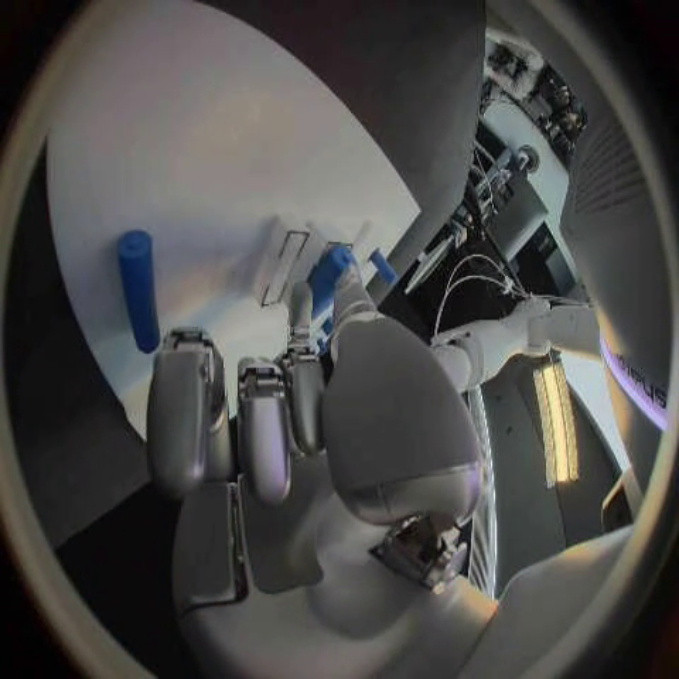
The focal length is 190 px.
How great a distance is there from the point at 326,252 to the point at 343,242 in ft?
0.056

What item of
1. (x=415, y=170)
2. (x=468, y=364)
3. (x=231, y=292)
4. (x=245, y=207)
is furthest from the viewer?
(x=468, y=364)

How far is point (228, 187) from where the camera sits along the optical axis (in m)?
0.069

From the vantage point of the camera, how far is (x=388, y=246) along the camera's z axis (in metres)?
0.292

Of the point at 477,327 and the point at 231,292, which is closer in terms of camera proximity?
the point at 231,292

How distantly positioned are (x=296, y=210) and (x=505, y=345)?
0.460m

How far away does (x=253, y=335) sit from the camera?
18.3 cm

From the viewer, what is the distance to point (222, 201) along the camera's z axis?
0.072 m

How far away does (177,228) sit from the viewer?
62 mm

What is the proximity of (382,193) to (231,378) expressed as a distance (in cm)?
23.2

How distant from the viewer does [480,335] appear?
0.322 metres

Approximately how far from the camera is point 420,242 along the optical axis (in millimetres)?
494

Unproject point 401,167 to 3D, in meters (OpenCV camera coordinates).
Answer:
(0.068, -0.140, 0.158)

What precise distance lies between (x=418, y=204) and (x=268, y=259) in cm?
26.9

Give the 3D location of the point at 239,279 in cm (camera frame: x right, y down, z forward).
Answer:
(-6.4, -3.2, 11.7)

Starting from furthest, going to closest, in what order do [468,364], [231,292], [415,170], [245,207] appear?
[468,364]
[415,170]
[231,292]
[245,207]

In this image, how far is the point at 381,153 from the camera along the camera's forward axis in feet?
0.408

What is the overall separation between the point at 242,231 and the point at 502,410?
3087 millimetres

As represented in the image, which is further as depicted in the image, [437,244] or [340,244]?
[437,244]

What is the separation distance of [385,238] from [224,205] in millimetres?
234

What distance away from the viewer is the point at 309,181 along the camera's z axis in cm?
10.2

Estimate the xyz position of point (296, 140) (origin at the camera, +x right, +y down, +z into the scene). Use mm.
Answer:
(-19, -80, 76)

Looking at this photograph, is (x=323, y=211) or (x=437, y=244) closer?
(x=323, y=211)
